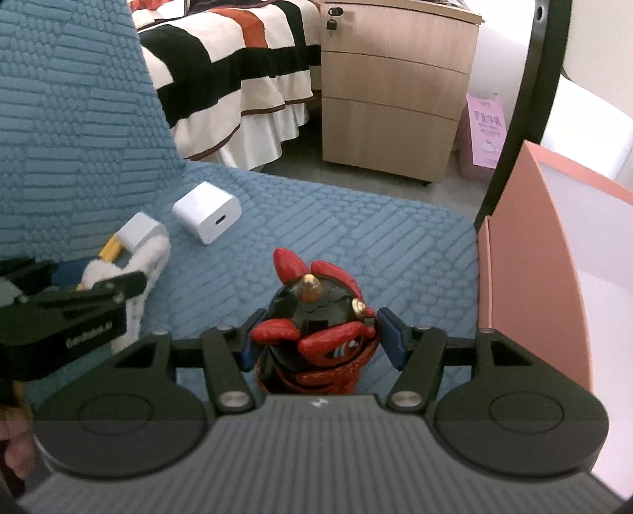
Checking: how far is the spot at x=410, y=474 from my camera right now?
3.6 centimeters
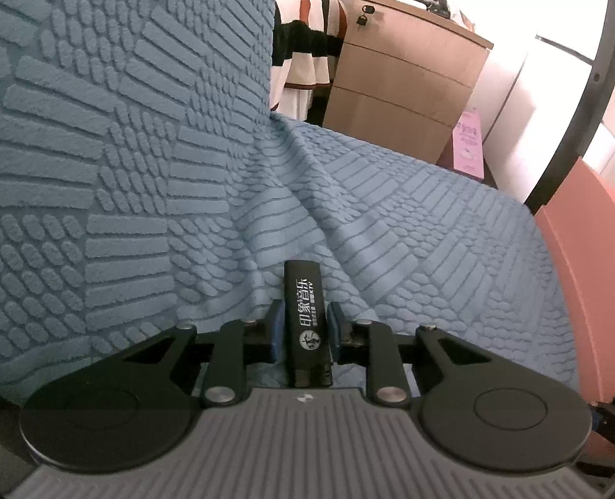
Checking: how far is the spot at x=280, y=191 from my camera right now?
24.7 centimeters
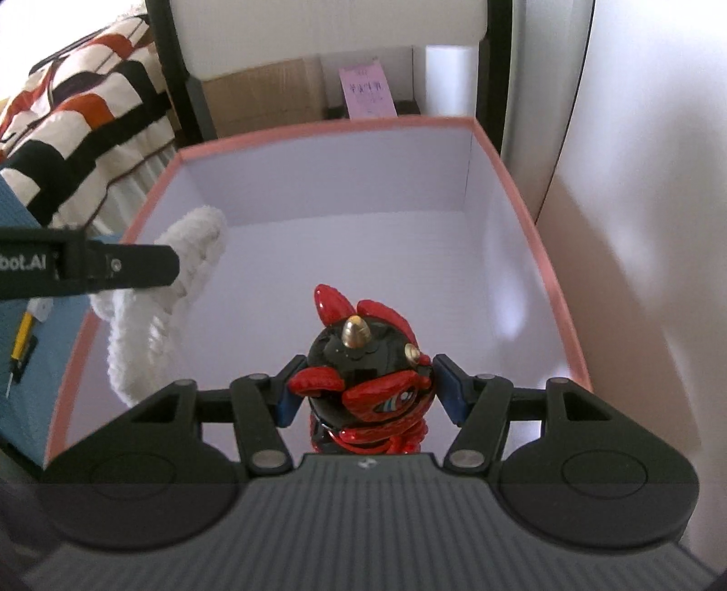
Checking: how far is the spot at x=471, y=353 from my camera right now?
26.7 centimeters
